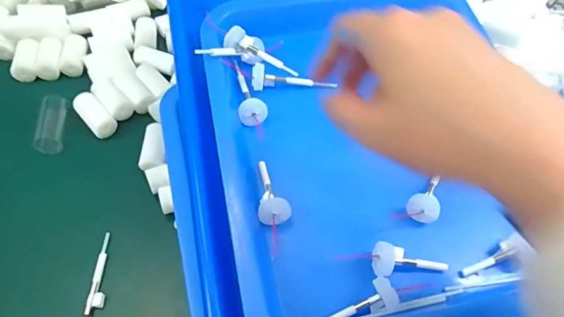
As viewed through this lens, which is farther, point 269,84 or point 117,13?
point 117,13

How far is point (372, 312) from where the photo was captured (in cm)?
24.7

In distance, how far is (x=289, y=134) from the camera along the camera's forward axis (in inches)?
12.85

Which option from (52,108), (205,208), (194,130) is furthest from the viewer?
(52,108)

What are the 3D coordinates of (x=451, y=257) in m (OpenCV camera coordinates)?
(0.110, 0.064, 0.265)

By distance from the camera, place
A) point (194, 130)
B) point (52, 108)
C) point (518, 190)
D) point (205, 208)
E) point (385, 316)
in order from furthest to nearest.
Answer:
point (52, 108)
point (194, 130)
point (205, 208)
point (385, 316)
point (518, 190)

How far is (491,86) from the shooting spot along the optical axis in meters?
0.156

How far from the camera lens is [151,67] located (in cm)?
41.9

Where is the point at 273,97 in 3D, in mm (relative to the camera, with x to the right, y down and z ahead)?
(-6, -47, 337)

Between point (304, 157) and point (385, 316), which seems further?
point (304, 157)

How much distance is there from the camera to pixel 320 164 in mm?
320

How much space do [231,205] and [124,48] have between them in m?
0.241

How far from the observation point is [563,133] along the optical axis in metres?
0.139

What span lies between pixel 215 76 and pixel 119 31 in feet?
0.586

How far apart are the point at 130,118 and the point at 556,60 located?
0.389 metres

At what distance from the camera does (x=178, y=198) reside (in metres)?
0.283

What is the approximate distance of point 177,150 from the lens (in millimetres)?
301

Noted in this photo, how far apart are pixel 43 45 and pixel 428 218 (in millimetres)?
386

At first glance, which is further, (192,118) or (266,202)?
(192,118)

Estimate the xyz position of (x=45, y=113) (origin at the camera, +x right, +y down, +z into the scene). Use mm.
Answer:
(-201, -37, 375)

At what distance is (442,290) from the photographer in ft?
0.838

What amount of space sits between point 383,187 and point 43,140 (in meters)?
0.278
